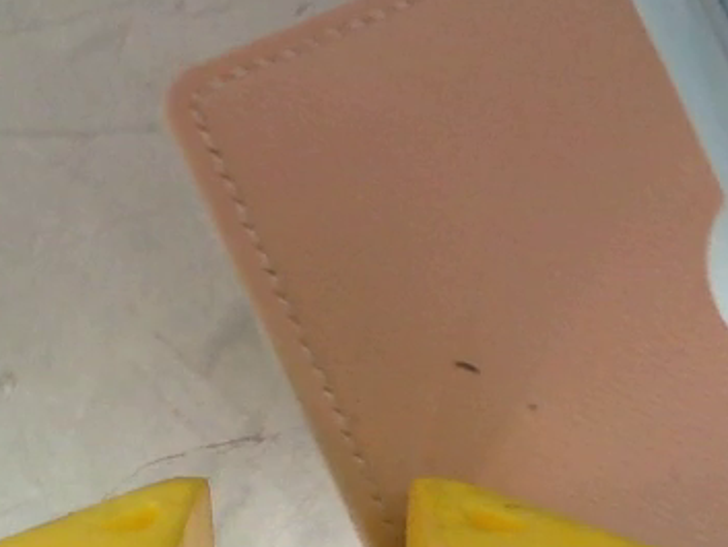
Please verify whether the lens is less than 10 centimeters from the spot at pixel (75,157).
no
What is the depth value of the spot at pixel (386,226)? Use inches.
3.7 inches
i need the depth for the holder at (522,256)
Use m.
0.097 meters
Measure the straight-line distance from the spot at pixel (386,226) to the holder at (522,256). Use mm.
17 millimeters
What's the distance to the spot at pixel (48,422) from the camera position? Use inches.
6.7 inches
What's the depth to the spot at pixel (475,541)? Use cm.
7.6 centimeters
